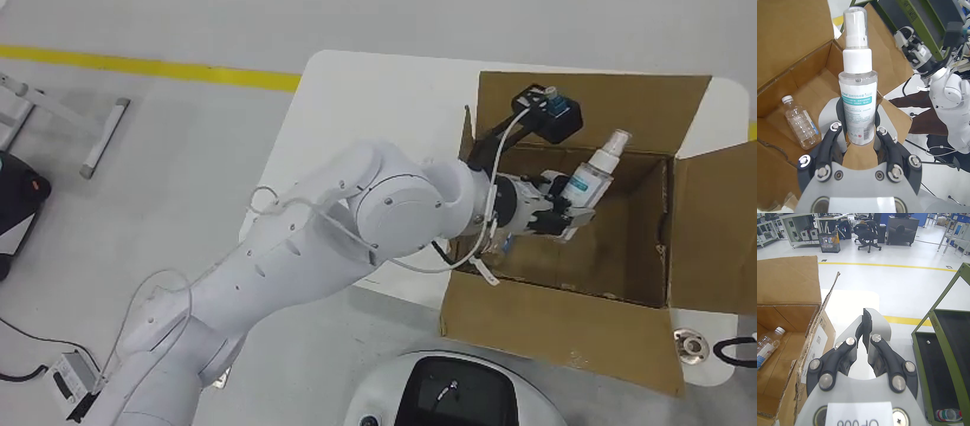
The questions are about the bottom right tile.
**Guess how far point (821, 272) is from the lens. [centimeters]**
About 192.6cm.

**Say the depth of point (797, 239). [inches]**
About 107.1in.

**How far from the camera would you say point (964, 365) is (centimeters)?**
About 45.9cm.

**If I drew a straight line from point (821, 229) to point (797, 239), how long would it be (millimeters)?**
About 956mm.

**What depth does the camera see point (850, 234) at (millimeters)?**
About 3156mm.

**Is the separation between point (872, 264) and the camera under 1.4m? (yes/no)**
No.

